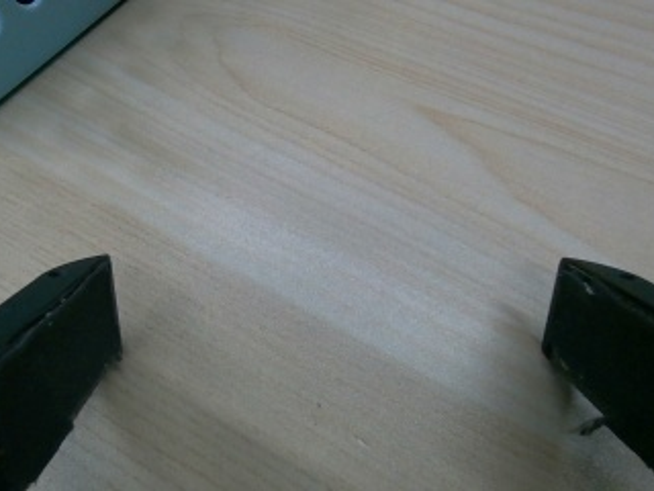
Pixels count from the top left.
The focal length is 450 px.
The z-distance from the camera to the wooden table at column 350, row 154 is 12.3cm.
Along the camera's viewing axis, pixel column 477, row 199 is 11.9cm out.
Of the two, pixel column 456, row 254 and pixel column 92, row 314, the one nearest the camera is pixel column 92, row 314.
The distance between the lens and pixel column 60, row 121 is 12.3cm.
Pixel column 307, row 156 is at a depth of 12.2cm.
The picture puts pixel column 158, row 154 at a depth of 12.0cm.
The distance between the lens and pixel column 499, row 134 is 12.9cm.
